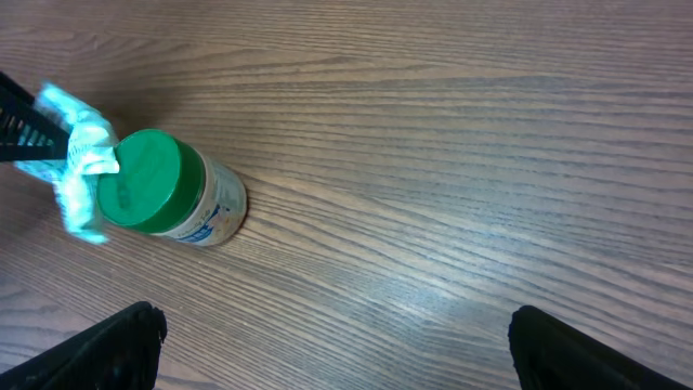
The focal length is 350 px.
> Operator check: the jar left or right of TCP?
Left.
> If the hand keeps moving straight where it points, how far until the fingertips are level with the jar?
About 121 mm.
